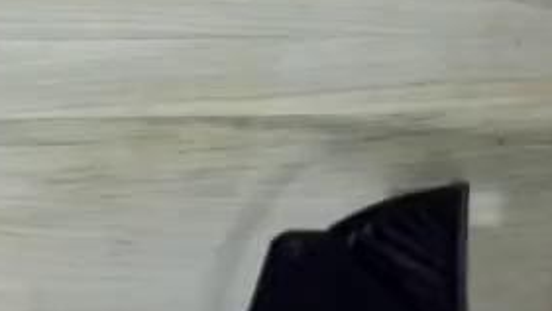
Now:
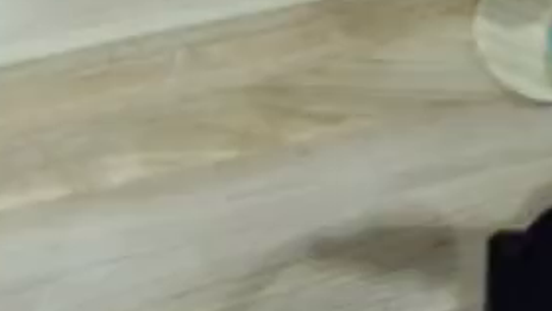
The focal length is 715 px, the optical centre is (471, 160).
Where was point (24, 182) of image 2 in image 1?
out of view
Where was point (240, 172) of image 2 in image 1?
out of view
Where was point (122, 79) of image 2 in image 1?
out of view
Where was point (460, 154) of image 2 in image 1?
out of view
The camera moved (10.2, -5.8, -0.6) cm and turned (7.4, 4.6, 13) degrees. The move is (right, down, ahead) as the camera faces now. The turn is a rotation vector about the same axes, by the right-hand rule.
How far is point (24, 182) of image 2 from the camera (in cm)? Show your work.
In image 1: out of view, so can't triangulate
Estimated depth ≈ 42.8 cm
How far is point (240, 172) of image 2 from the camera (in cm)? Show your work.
In image 1: out of view, so can't triangulate
Estimated depth ≈ 43.7 cm
